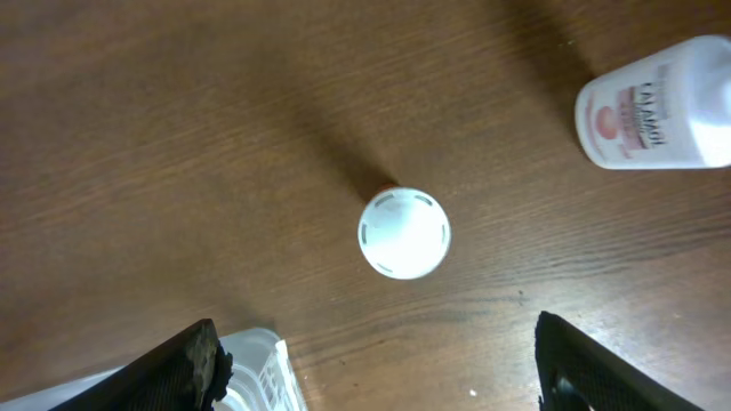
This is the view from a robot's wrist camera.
Query: If the robot's rightward approach in the camera view was meant to end in line with the white bottle located at (653,107), which error did it make, stopped short or overshot?
Result: Stopped short.
Query: If I exchange the positions of the white bottle located at (653,107) and the white cap located at (404,232), which way does the white bottle located at (653,107) travel in this photo, left or right?
Result: Left.
Query: With scissors working down from the picture's top, which of the white bottle located at (653,107) or the white cap located at (404,232) do they reach first?
Result: The white bottle.
